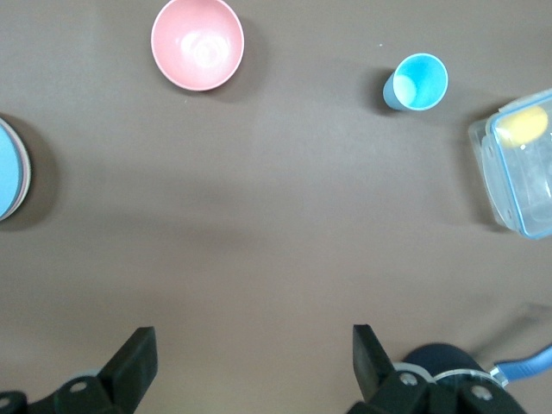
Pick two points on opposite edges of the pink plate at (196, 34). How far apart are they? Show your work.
Actual span ≈ 13.5 cm
Edges: (151, 45), (243, 45)
Apparent span = 243 − 151 = 92 px
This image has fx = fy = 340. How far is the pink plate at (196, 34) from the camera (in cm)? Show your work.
Distance from the camera = focal length × actual span / apparent span = 340 × 13.5 / 92 = 49.9 cm
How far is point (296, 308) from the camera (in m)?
0.599
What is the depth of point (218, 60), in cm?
52.2
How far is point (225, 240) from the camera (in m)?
0.580
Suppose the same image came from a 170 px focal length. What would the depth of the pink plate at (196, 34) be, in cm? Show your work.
Distance from the camera = focal length × actual span / apparent span = 170 × 13.5 / 92 = 24.9 cm
